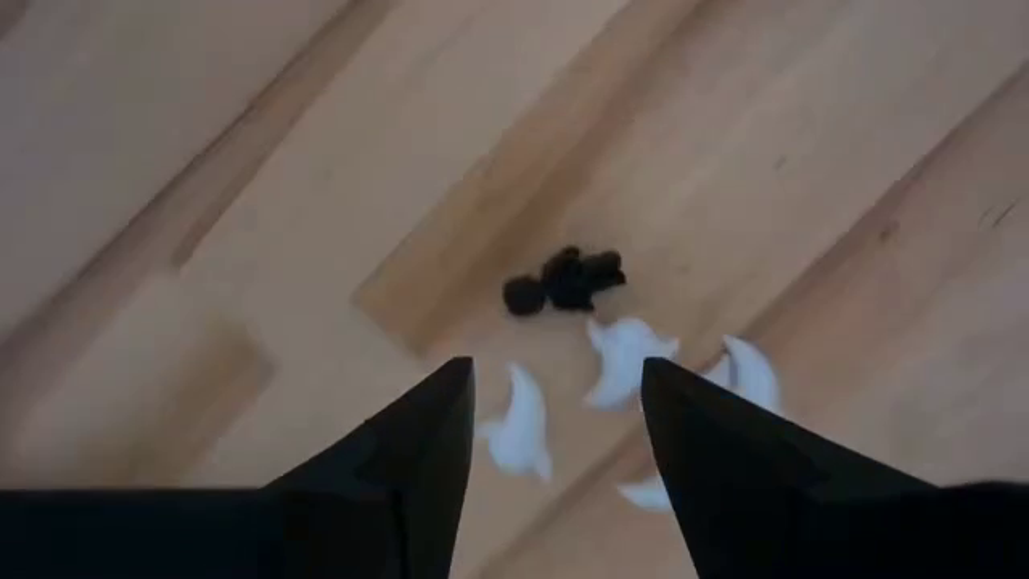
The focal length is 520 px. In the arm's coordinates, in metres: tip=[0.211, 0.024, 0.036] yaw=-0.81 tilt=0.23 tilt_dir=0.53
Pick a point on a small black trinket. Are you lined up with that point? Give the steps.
Small black trinket: pixel (565, 280)
Where the gripper would land: (543, 337)
Error right in the picture ~ 0.006 m
Error up in the picture ~ 0.018 m
Picture right, in the arm's axes = (cos(yaw), sin(yaw)) = (cos(-0.81), sin(-0.81)) = (0.689, -0.724)
Picture up, in the arm's axes = (-sin(yaw), cos(yaw)) = (0.724, 0.689)
Move = error right * picture right + error up * picture up = 0.006 * (0.689, -0.724) + 0.018 * (0.724, 0.689) = (0.017, 0.008) m
Target = tip + move = (0.211, 0.024) + (0.017, 0.008) = (0.228, 0.032) m
Length of the move = sqrt(0.017**2 + 0.008**2) = 0.019 m
Lined up (within 0.02 m)? 0.019 < 0.02, so yes
